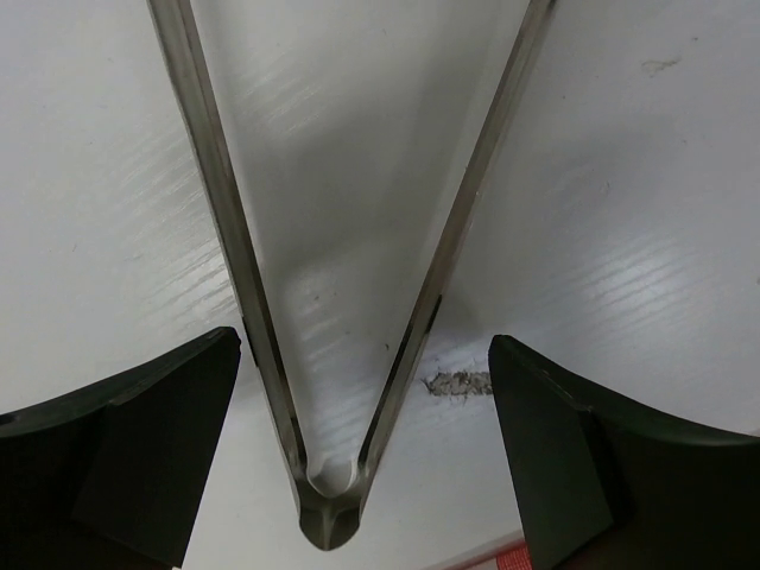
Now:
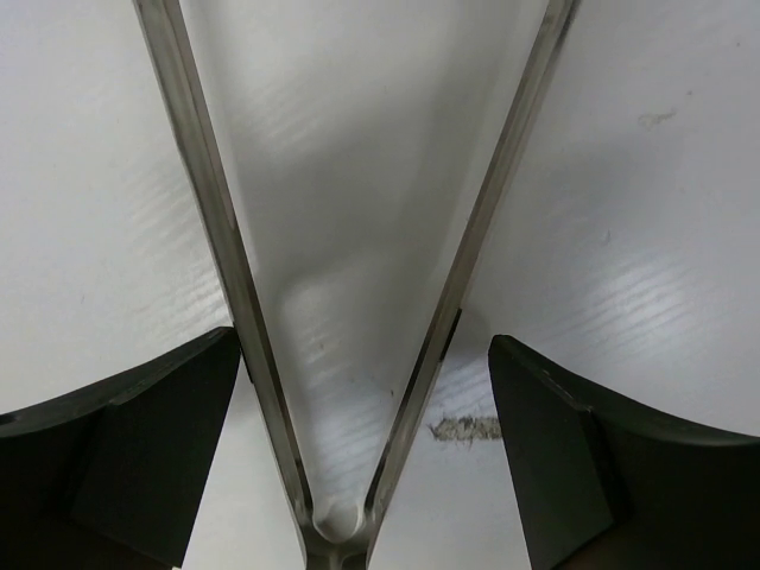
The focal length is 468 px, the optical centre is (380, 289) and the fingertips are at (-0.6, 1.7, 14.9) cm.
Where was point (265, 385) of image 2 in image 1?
[266, 358]
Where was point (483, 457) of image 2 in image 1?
[478, 413]
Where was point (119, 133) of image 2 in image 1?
[122, 108]
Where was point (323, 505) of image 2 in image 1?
[317, 459]
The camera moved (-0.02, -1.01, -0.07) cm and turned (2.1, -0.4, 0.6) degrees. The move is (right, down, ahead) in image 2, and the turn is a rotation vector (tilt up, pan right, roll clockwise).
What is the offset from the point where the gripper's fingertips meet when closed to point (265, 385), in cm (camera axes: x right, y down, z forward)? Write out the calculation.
In image 1: (266, 358)
Lens distortion: small
With the camera's turn undone = (266, 358) rotated by (-2.1, 0.4, -0.6) degrees = (270, 377)
Shift in y = 377 - 385 = -8 px, too small to triangulate
Depth ≈ 16.1 cm
Right of the camera = (x - centre x) * depth / focal length = (265 - 380) * 16.1 / 468 = -4.0 cm
Down from the camera = (y - centre y) * depth / focal length = (385 - 289) * 16.1 / 468 = 3.3 cm
From the fingertips = (right, down, depth) - fingertips = (-4.0, 3.3, 16.1) - (-0.6, 1.7, 14.9) = (-3.4, 1.6, 1.2) cm
Between the fingers? no
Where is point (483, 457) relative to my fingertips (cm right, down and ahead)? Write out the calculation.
In image 1: (478, 413)
Lens distortion: small
With the camera's turn undone = (478, 413) rotated by (-2.1, 0.4, -0.6) degrees = (484, 431)
Shift in y = 431 - 457 = -26 px
Pixels from centre = 431 - 289 = 142 px
Depth = (focal length * move down - pixels from centre * move ahead) / shift = (468 * (-1.01) - 142 * (-0.07)) / (-26) = (-472.68 - (-9.94)) / (-26) = -462.74 / (-26) = 17.8 cm
Right of the camera = (x - centre x) * depth / focal length = (483 - 380) * 17.8 / 468 = 3.9 cm
Down from the camera = (y - centre y) * depth / focal length = (457 - 289) * 17.8 / 468 = 6.4 cm
From the fingertips = (right, down, depth) - fingertips = (3.9, 6.4, 17.8) - (-0.6, 1.7, 14.9) = (4.5, 4.7, 2.9) cm
Between the fingers? no
